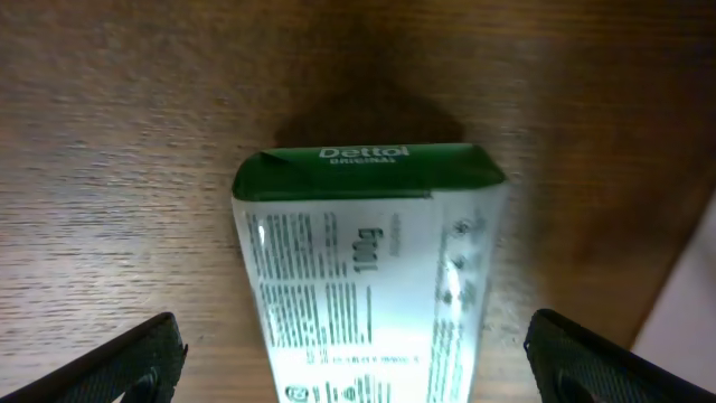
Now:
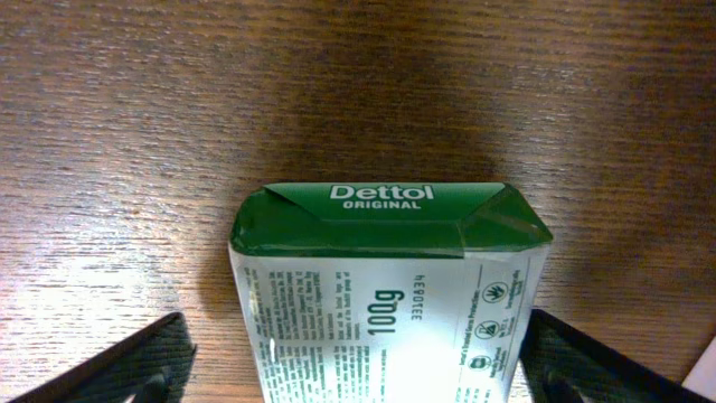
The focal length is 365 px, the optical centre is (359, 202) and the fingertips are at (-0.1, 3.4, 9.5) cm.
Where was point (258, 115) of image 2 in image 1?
[254, 88]
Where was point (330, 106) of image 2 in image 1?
[317, 79]
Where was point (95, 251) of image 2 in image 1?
[108, 219]
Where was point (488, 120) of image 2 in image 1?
[455, 88]
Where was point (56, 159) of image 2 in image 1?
[71, 133]
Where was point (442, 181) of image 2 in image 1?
[417, 143]
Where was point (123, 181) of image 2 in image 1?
[132, 152]
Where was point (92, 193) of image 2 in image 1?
[104, 164]
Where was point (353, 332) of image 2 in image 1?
[341, 270]
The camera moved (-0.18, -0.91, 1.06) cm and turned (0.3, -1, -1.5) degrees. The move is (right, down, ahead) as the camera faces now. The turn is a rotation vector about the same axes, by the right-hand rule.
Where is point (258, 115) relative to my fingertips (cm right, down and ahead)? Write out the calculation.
In image 1: (254, 88)
Lens distortion: small
Without the rotation = (254, 88) rotated by (-0.3, 1, 1.5) degrees = (264, 88)
Shift in y = 88 - 115 = -27 px
Pixels from centre = 88 - 202 = -114 px
Depth = (focal length * move down - pixels from centre * move ahead) / shift = (365 * (-0.91) - (-114) * 1.06) / (-27) = (-332.15 - (-120.84)) / (-27) = -211.31 / (-27) = 7.8 cm
Right of the camera = (x - centre x) * depth / focal length = (258 - 359) * 7.8 / 365 = -2.2 cm
Down from the camera = (y - centre y) * depth / focal length = (115 - 202) * 7.8 / 365 = -1.9 cm
From the fingertips = (right, down, depth) - fingertips = (-2.2, -1.9, 7.8) - (-0.1, 3.4, 9.5) = (-2.1, -5.3, -1.7) cm
Between the fingers? no
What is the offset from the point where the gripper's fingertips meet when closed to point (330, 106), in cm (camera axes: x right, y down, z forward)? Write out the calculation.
In image 1: (317, 79)
Lens distortion: small
Without the rotation = (317, 79) rotated by (-0.3, 1, 1.5) degrees = (327, 80)
Shift in y = 80 - 106 = -26 px
Pixels from centre = 80 - 202 = -122 px
Depth = (focal length * move down - pixels from centre * move ahead) / shift = (365 * (-0.91) - (-122) * 1.06) / (-26) = (-332.15 - (-129.32)) / (-26) = -202.83 / (-26) = 7.8 cm
Right of the camera = (x - centre x) * depth / focal length = (330 - 359) * 7.8 / 365 = -0.6 cm
Down from the camera = (y - centre y) * depth / focal length = (106 - 202) * 7.8 / 365 = -2.1 cm
From the fingertips = (right, down, depth) - fingertips = (-0.6, -2.1, 7.8) - (-0.1, 3.4, 9.5) = (-0.5, -5.5, -1.7) cm
Between the fingers? no
